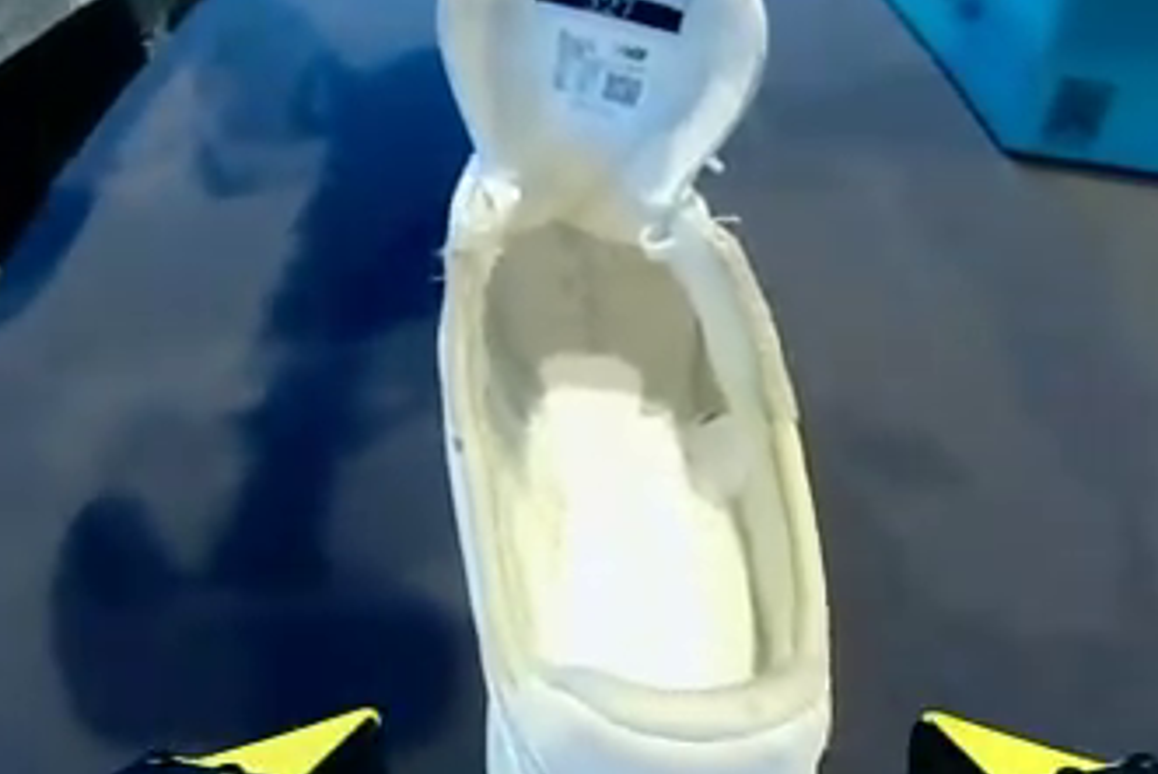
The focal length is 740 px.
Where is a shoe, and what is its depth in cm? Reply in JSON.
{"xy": [638, 527], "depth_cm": 22.1}
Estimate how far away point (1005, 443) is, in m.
0.27
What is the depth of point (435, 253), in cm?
31.6
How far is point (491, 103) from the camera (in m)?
0.16
